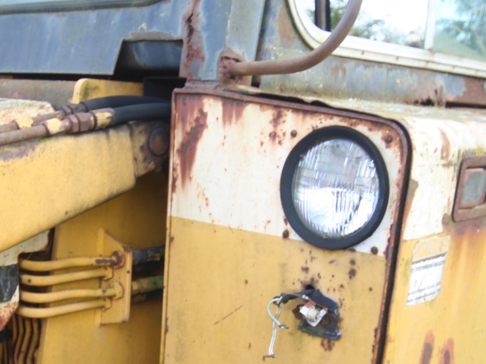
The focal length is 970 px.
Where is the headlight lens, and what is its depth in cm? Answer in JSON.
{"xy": [334, 188], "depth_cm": 135.7}
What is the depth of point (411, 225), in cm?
132.3
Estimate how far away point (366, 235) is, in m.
1.321
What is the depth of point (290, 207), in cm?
139.7
